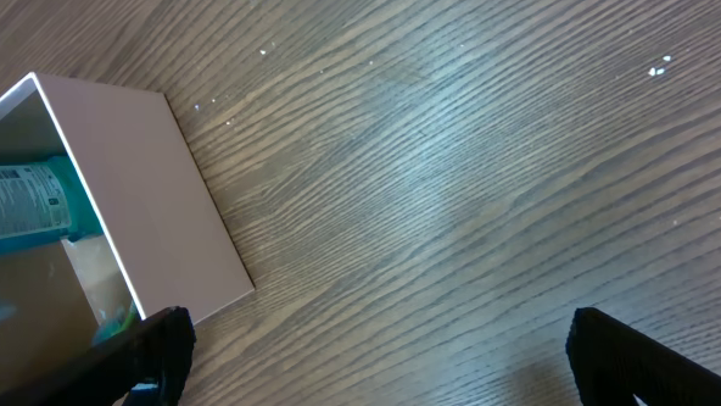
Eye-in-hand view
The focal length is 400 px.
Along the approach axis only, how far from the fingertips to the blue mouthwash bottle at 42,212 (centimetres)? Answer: 19.4
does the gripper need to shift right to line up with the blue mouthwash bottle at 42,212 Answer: No
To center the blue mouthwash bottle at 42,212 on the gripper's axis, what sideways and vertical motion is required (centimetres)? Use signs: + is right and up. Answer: (-26.0, -7.5)
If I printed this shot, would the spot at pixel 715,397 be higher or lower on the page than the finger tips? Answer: Lower
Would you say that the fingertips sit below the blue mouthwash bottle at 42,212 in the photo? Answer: Yes
